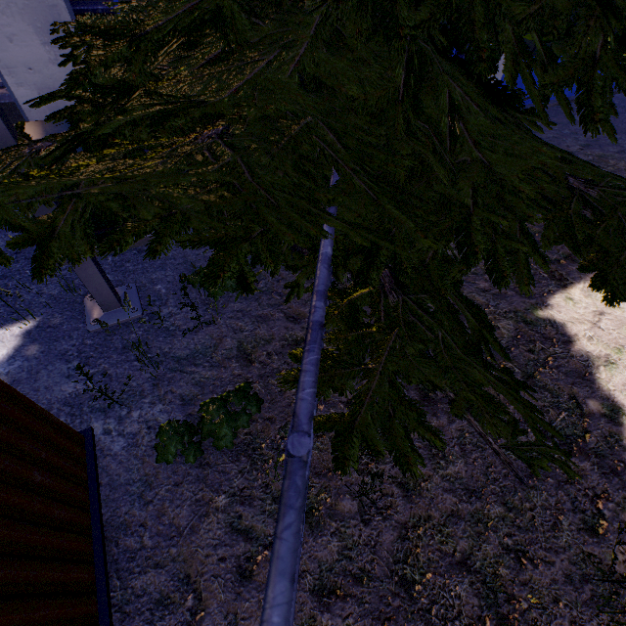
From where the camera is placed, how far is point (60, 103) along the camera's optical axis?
3.95m

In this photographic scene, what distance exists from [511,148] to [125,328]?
141 inches

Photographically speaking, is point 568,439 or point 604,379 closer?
point 568,439

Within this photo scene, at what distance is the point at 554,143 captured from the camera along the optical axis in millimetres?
6906

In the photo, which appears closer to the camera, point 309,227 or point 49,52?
point 309,227

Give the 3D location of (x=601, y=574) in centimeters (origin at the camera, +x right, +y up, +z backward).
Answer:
(198, -180, -215)

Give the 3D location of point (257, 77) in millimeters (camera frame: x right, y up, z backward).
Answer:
(-277, 1177, -1566)

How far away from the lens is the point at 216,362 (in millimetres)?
3123

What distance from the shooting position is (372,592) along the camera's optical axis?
80.9 inches

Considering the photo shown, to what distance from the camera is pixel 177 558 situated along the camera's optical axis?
6.99ft

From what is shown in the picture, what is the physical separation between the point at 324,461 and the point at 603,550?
81.5 inches

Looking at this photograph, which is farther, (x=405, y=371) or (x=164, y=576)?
(x=164, y=576)

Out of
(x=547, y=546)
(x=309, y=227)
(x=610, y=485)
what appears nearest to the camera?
(x=309, y=227)

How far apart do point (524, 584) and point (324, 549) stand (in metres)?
1.36

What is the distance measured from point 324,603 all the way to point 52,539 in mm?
1665

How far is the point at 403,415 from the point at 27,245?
2.30 meters

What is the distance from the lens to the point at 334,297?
1442mm

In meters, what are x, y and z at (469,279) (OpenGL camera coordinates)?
(2.04, 0.44, -4.07)

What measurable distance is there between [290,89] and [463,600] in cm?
317

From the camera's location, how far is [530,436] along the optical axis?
276 centimetres

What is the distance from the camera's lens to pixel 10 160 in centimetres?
201

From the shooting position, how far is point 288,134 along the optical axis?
3.80ft

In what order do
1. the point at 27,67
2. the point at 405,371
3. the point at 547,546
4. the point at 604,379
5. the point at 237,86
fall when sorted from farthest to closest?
the point at 27,67
the point at 604,379
the point at 547,546
the point at 237,86
the point at 405,371
